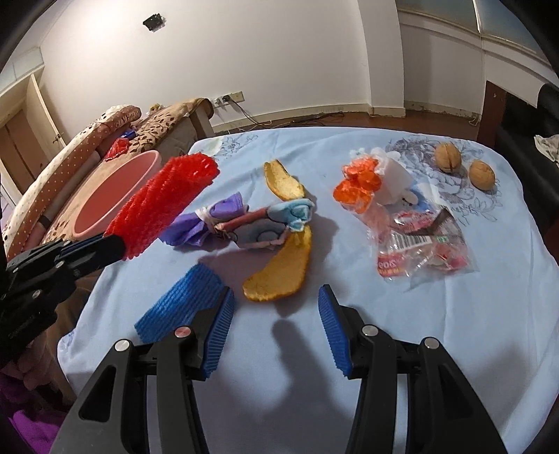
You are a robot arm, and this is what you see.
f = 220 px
- the surface at (329,360) vs the surface at (211,243), which is further away
= surface at (211,243)
- the surface at (312,222) vs the yellow peel at pixel (279,272), which is further away
= surface at (312,222)
- the leopard-print blanket at pixel (160,128) vs the surface at (223,81), which is further away
= surface at (223,81)
- the surface at (240,307) vs the surface at (233,354), which is further away
= surface at (240,307)
- For this image, determine the depth of the surface at (279,409). In mm, please.
= 102
- If I drew a straight line from the surface at (240,307) to the yellow peel at pixel (279,272), how long would it be? In mm, please.
= 40
